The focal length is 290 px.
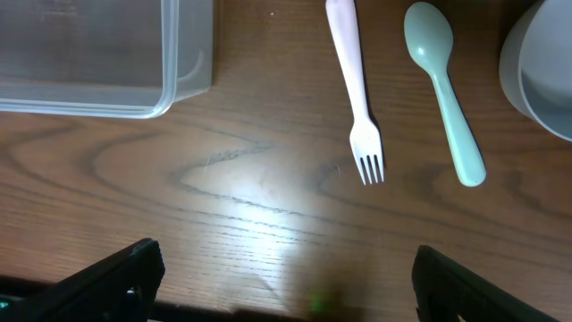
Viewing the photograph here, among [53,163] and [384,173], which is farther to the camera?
[53,163]

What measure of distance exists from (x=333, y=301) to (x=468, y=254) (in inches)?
5.54

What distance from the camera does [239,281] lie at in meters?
0.314

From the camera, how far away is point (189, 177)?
0.288 m

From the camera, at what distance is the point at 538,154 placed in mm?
241

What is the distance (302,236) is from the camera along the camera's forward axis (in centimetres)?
29.0

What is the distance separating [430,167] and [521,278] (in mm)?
144

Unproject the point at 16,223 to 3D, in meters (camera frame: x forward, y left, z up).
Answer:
(0.330, 0.307, -0.073)

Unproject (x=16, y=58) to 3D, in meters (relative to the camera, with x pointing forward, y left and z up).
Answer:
(0.274, 0.254, 0.096)

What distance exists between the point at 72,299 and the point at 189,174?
231mm

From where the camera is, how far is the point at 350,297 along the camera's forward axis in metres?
0.302

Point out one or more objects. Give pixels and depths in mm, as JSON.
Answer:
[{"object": "pale green spoon", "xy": [443, 98], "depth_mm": 236}]

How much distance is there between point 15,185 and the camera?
0.316 meters

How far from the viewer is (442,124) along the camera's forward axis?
0.245m

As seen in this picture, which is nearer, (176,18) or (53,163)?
(176,18)

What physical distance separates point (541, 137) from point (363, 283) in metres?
0.205

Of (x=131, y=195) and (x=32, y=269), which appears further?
(x=32, y=269)

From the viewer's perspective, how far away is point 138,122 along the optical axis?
0.278 m
